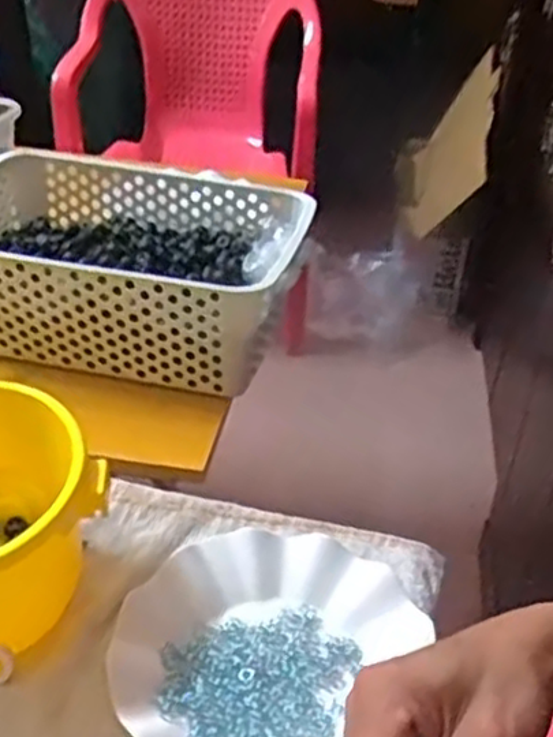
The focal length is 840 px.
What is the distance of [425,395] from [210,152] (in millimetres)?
657

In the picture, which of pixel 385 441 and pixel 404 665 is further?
pixel 385 441

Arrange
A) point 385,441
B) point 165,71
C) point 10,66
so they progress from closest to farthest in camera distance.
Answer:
point 385,441
point 165,71
point 10,66

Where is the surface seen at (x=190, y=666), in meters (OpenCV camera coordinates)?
(-0.049, 0.172, 0.470)

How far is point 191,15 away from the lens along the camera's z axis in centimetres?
162.7

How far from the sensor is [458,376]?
5.399ft

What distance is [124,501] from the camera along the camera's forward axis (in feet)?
1.948

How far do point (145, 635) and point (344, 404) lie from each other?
98.3cm

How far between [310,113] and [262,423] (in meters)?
0.643

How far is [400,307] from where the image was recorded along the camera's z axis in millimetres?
1883

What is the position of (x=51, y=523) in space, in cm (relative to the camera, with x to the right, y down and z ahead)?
(-12.0, 8.3, 44.4)

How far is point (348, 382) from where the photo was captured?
151.0 cm

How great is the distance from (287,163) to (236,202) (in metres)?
0.964

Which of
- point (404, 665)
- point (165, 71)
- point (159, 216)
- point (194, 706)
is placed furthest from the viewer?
point (165, 71)

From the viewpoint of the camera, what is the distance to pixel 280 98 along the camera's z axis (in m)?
1.679

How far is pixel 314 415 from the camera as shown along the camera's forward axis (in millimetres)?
1440

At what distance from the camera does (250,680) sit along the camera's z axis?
0.468 meters

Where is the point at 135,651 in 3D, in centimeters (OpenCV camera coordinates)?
(-8.1, 16.3, 47.0)

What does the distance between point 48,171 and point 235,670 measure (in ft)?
1.810

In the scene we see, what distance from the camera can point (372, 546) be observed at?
57.0 cm

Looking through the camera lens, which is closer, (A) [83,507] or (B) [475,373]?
(A) [83,507]

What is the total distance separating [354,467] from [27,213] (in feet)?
2.594

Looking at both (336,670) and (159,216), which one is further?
(159,216)
